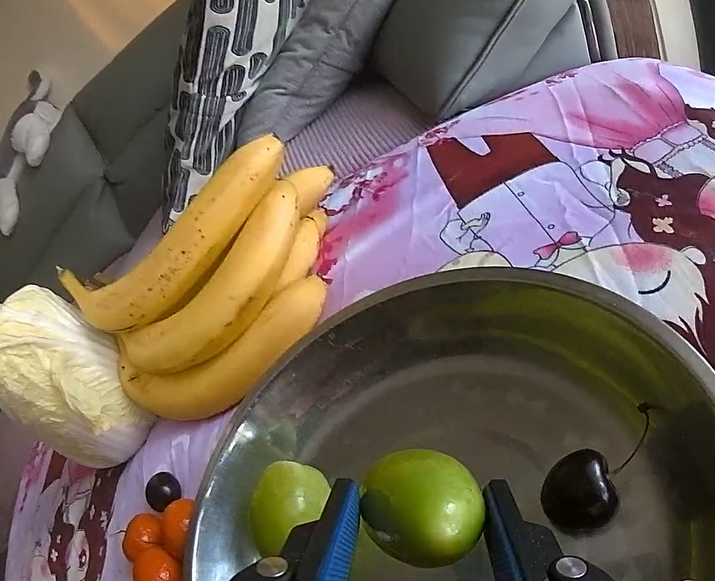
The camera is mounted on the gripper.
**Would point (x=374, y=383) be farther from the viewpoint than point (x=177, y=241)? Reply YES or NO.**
NO

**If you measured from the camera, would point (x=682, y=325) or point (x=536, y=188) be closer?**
Point (x=682, y=325)

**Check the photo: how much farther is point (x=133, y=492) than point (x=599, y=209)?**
About 6.4cm

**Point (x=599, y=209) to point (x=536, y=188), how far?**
About 5.0cm

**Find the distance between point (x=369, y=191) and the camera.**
About 35.0cm

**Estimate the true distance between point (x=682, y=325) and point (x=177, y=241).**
About 27.4cm

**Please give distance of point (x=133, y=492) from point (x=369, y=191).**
About 31.7cm

